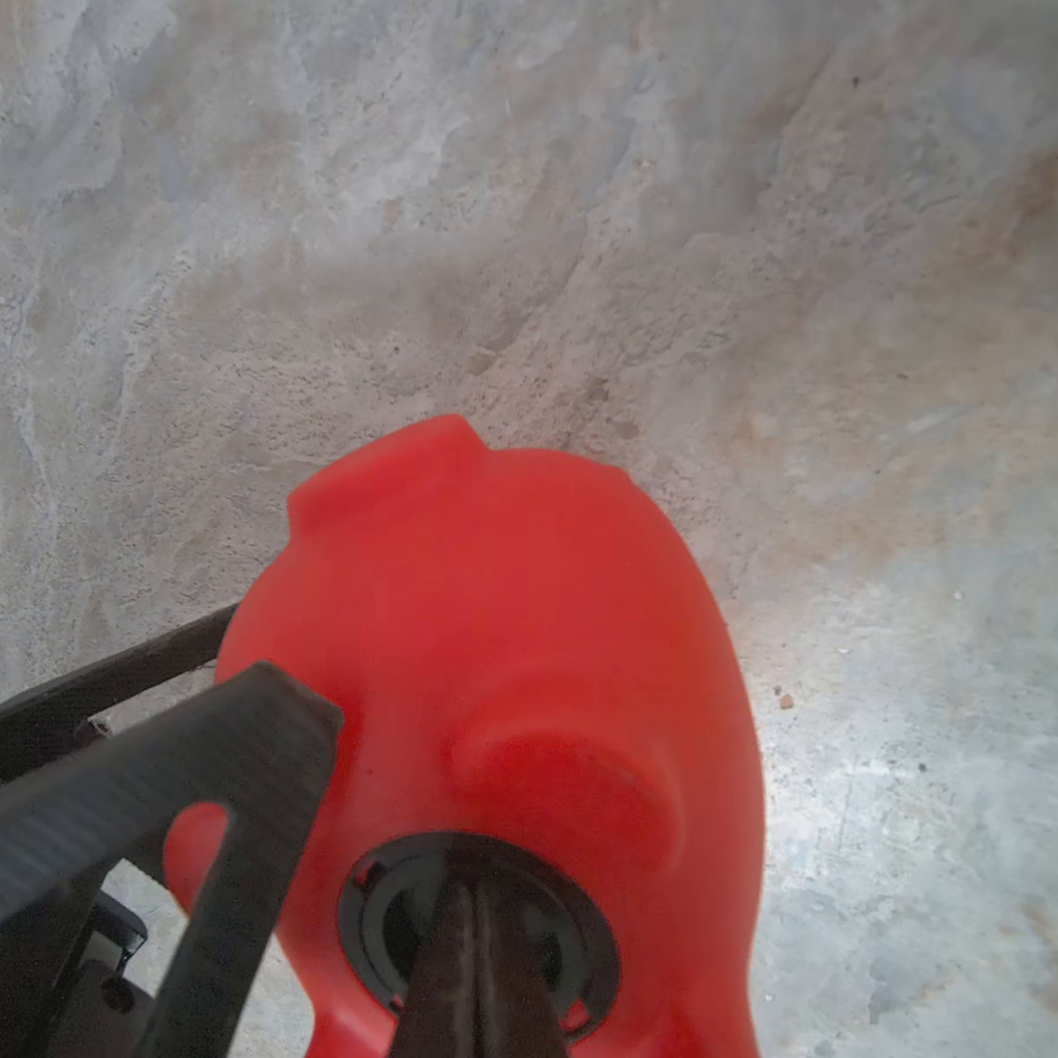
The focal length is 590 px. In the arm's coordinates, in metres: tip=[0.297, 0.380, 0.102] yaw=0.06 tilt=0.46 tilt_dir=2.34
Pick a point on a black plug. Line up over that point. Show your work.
Black plug: at (376, 915)
Going straight down, the gripper lands at: (568, 702)
Error right in the picture: about -0.013 m
Error up in the picture: about 0.003 m
Picture right, in the arm's axes = (cos(yaw), sin(yaw)) = (cos(0.06), sin(0.06)) = (0.998, 0.060)
Picture up, in the arm's axes = (-sin(yaw), cos(yaw)) = (-0.060, 0.998)
Move = error right * picture right + error up * picture up = -0.013 * (0.998, 0.060) + 0.003 * (-0.060, 0.998) = (-0.013, 0.002) m
Target = tip + move = (0.297, 0.380) + (-0.013, 0.002) = (0.284, 0.382) m
Distance to move = sqrt((-0.013)^2 + 0.002^2) = 0.013 m
Lined up already (within 0.02 m)? 0.013 < 0.02, so yes
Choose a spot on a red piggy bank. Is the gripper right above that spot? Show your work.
Red piggy bank: at (506, 641)
Going straight down, the gripper lands at: (568, 702)
Error right in the picture: about 0.007 m (measured parallel to the ground, though from here the point appears left of the landing spot)
Error up in the picture: about 0.042 m
Picture right, in the arm's axes = (cos(yaw), sin(yaw)) = (cos(0.06), sin(0.06)) = (0.998, 0.060)
Picture up, in the arm's axes = (-sin(yaw), cos(yaw)) = (-0.060, 0.998)
Move = error right * picture right + error up * picture up = 0.007 * (0.998, 0.060) + 0.042 * (-0.060, 0.998) = (0.004, 0.042) m
Target = tip + move = (0.297, 0.380) + (0.004, 0.042) = (0.301, 0.422) m
Distance to move = sqrt(0.004^2 + 0.042^2) = 0.042 m
Lined up (within 0.02 m)? 0.042 >= 0.02, so no
